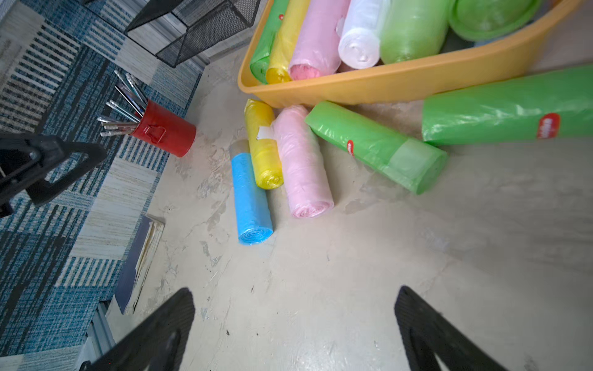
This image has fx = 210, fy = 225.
Q1. For alignment with the green roll located at (404, 159), how should the TCP move sideways and vertically in the tool frame?
A1. right: 96 mm, up: 25 mm

Q2. How far are you from the white roll located at (359, 45)? Measure from the fingertips.
A2. approximately 219 mm

Q3. Please estimate how far the green roll located at (404, 159) lies ahead of the gripper tips along its pointing axis.
A3. approximately 110 mm

